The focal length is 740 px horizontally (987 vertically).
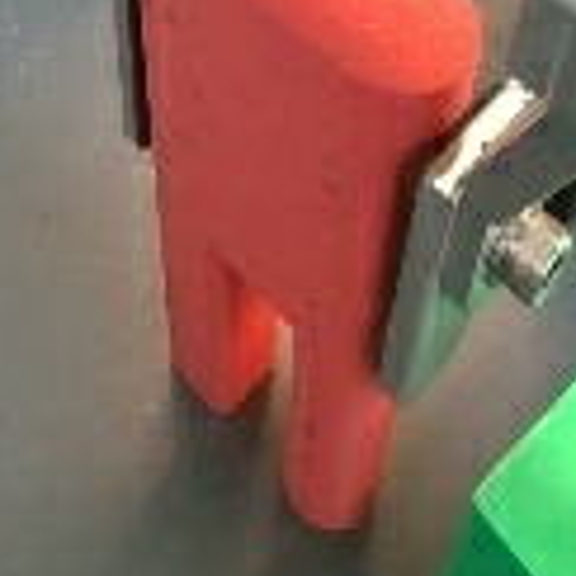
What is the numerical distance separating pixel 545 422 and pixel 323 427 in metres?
0.046

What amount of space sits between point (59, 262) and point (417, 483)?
4.51 inches

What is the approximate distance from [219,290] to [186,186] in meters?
0.022

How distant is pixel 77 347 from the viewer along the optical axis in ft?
0.670

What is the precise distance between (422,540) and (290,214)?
78 mm

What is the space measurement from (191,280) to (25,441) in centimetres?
5.6

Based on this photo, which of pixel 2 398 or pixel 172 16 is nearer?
pixel 172 16

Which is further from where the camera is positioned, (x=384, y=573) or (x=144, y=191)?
(x=144, y=191)

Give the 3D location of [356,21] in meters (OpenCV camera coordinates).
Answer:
(0.010, -0.030, 0.117)

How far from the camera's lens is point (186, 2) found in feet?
0.438

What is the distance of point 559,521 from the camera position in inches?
5.12

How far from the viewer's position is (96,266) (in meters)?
0.219

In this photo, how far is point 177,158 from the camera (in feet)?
0.519

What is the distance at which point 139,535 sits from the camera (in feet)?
0.581

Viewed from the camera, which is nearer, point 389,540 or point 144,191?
point 389,540

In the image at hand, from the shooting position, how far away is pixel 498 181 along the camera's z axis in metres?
0.107

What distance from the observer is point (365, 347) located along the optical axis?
145mm

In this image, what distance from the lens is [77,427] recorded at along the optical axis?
191mm

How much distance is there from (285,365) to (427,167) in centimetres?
9.9

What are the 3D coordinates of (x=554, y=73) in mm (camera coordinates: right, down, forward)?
(35, -21, 103)

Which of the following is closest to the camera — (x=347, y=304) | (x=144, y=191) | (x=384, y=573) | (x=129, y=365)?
(x=347, y=304)

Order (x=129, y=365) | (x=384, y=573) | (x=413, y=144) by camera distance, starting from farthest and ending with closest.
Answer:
(x=129, y=365), (x=384, y=573), (x=413, y=144)

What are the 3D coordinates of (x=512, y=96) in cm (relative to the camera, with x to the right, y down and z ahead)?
(3.2, -2.0, 11.0)
